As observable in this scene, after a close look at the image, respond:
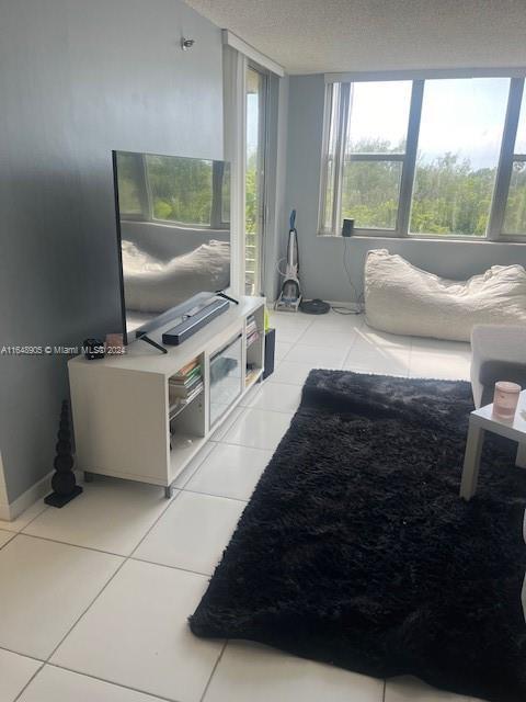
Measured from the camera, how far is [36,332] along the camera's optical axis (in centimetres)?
201

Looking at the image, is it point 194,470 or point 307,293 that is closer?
point 194,470

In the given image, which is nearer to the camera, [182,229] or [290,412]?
[182,229]

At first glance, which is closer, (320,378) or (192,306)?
(192,306)

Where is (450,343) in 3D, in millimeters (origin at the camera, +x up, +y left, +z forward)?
(56, -1486, 4242)

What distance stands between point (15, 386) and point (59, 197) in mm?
726

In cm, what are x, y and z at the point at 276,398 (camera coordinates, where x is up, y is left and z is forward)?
(-28, -8, 312)

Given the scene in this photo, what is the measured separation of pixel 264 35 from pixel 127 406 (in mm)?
2817

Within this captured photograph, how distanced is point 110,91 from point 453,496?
2.19m

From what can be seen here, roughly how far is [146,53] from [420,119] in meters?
2.99

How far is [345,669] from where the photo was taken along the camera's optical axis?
1.44 metres

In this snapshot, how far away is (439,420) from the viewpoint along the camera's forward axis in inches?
109

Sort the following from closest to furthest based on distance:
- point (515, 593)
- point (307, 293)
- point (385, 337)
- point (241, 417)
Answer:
point (515, 593)
point (241, 417)
point (385, 337)
point (307, 293)

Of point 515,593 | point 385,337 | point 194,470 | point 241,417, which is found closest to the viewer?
point 515,593

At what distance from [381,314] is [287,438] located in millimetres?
2163

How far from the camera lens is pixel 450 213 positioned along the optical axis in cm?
489

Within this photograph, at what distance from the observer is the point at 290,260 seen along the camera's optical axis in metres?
5.23

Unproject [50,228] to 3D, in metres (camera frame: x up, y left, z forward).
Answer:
(0.46, 0.80, 2.02)

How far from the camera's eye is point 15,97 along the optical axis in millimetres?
1774

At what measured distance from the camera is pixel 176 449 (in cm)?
234

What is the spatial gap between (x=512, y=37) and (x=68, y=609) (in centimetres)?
406

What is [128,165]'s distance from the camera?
1995 millimetres

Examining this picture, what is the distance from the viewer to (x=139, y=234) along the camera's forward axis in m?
2.11
